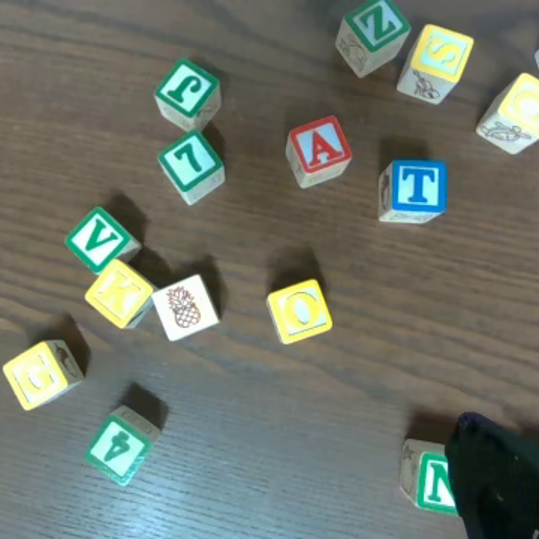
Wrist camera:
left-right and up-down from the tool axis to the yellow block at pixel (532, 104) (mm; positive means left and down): [-187, -36]
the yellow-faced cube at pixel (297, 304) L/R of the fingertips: right
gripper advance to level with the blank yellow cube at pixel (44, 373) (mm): 155
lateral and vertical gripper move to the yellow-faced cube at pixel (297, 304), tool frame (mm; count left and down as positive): [-50, 66]
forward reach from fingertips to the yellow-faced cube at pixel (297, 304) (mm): 168
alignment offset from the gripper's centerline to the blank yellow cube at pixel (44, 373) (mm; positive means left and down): [95, 105]
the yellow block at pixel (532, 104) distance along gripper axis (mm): 222
